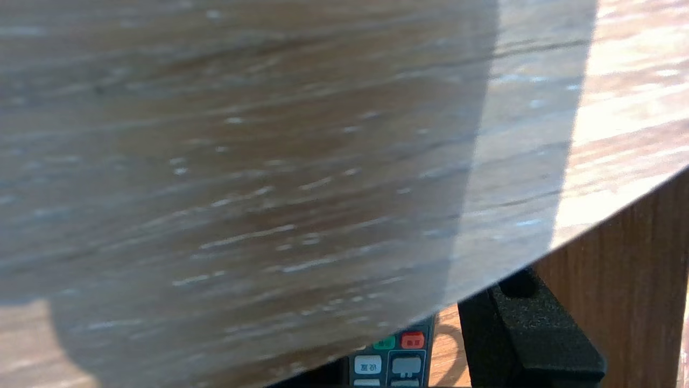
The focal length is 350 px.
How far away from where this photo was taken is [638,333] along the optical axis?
0.123 metres

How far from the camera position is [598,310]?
5.39 inches

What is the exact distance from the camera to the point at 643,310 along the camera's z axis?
0.394 ft

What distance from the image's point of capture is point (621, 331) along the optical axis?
0.128m

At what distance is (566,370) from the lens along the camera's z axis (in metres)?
0.058

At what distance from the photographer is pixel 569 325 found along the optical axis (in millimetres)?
65
